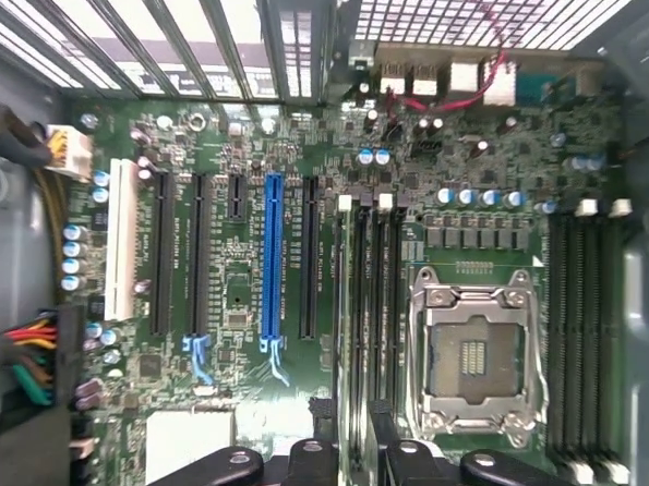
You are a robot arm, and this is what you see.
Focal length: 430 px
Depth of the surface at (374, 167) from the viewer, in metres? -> The camera is 0.248 m from the surface at (374, 167).
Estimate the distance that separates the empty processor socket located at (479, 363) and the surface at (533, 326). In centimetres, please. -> ~3.8 cm
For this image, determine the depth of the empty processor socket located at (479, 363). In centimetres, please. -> Roughly 24.2 cm.
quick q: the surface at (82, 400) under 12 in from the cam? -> yes
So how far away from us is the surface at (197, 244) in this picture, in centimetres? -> Estimated at 23.8 cm.
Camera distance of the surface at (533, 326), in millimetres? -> That's 242 mm.
